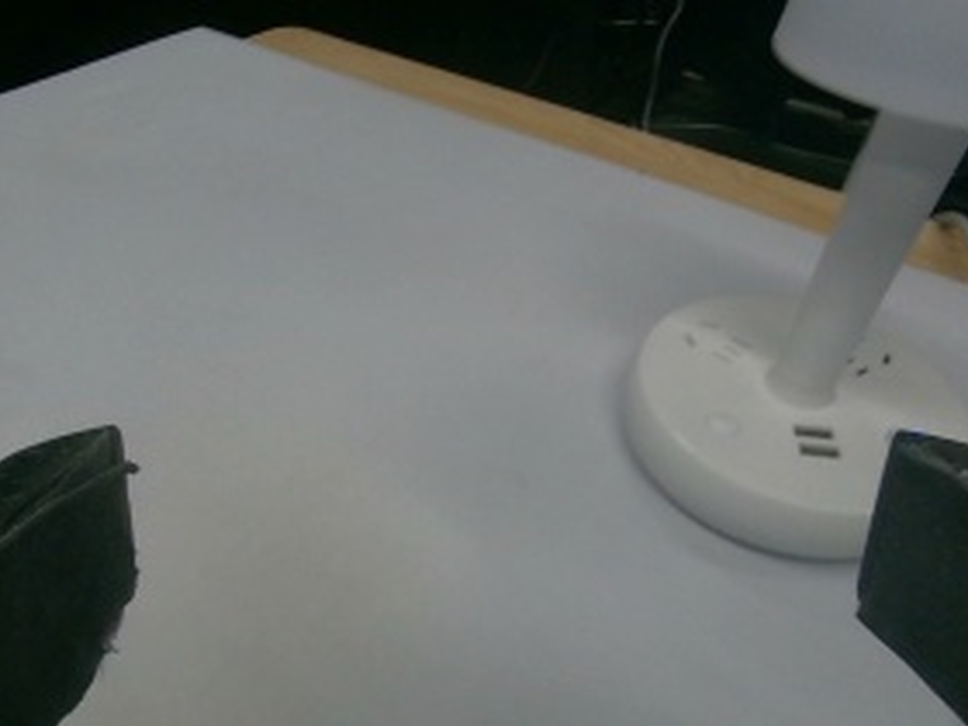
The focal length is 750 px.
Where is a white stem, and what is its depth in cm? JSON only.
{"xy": [910, 157], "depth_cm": 20.2}
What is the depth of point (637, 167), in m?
0.48
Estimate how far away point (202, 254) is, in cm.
38.0
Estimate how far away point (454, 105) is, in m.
0.55
